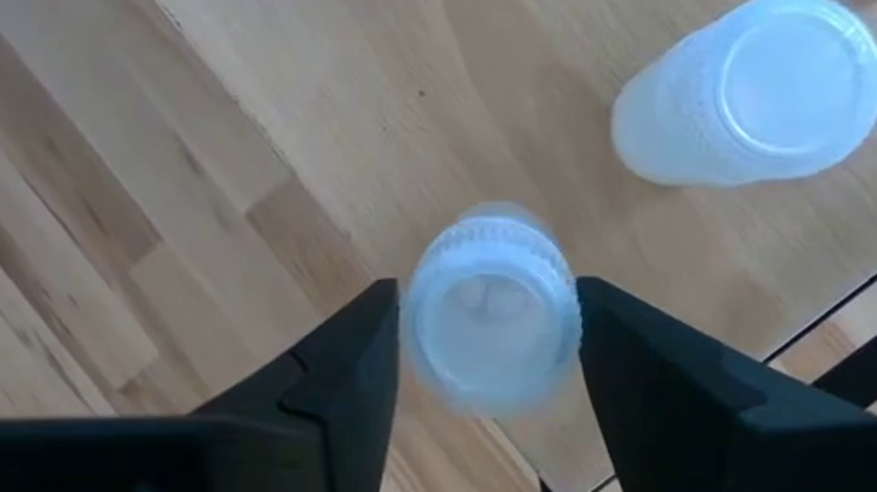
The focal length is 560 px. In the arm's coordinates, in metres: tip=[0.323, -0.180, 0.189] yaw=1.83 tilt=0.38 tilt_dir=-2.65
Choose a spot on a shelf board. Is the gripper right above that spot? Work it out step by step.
Shelf board: at (277, 118)
Spot straight below the gripper: (496, 299)
Offset right in the picture ≈ -0.062 m
Offset up in the picture ≈ 0.043 m
Picture right, in the arm's axes = (cos(yaw), sin(yaw)) = (cos(1.83), sin(1.83)) = (-0.256, 0.967)
Picture up, in the arm's axes = (-sin(yaw), cos(yaw)) = (-0.967, -0.256)
Move = offset right * picture right + offset up * picture up = -0.062 * (-0.256, 0.967) + 0.043 * (-0.967, -0.256) = (-0.026, -0.071) m
New position = tip + move = (0.323, -0.180) + (-0.026, -0.071) = (0.297, -0.251) m
Distance to move = sqrt((-0.026)^2 + (-0.071)^2) = 0.076 m
Lined up (within 0.02 m)? 0.076 >= 0.02, so no
